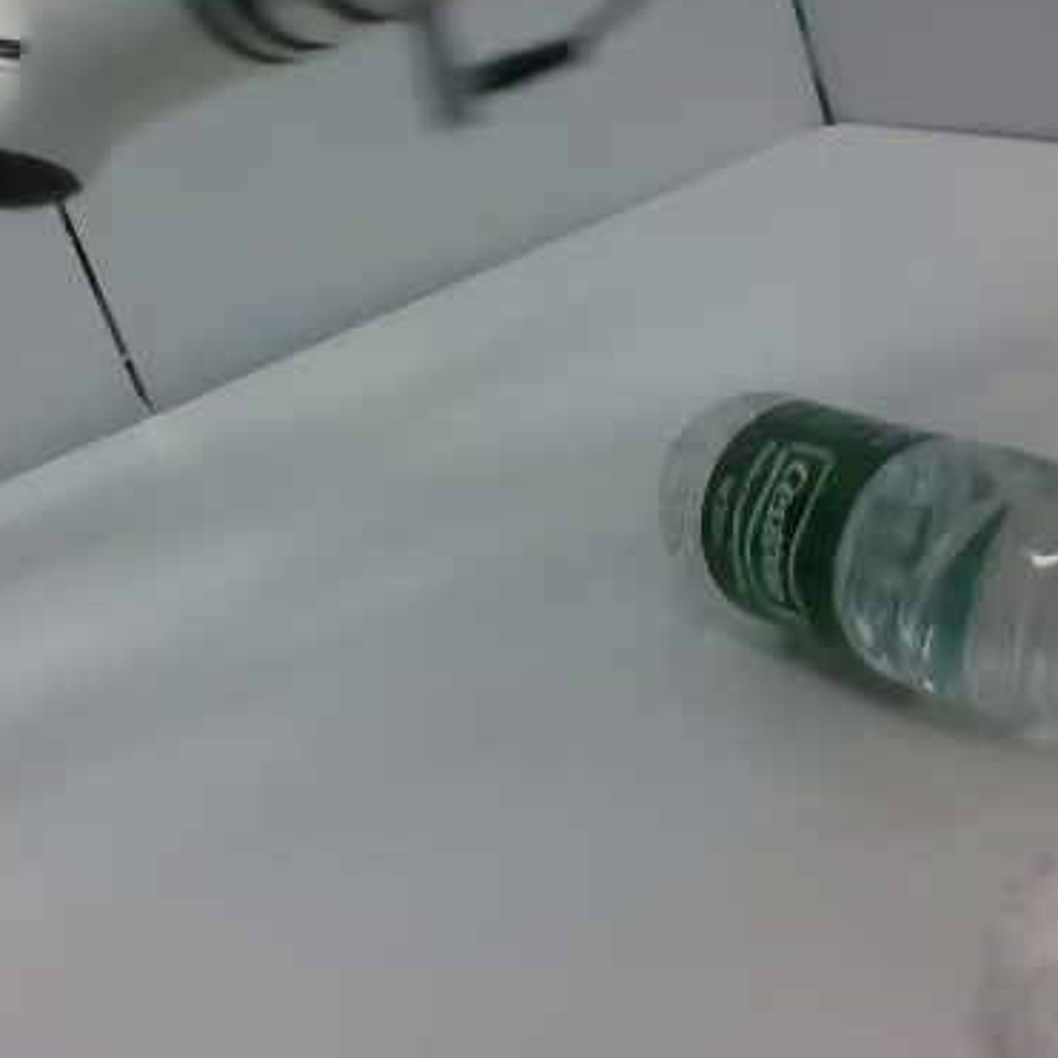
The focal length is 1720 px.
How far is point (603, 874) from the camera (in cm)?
40.0
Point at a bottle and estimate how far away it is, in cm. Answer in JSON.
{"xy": [985, 574], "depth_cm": 38.6}
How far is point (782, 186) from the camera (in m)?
0.879
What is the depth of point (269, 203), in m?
0.894
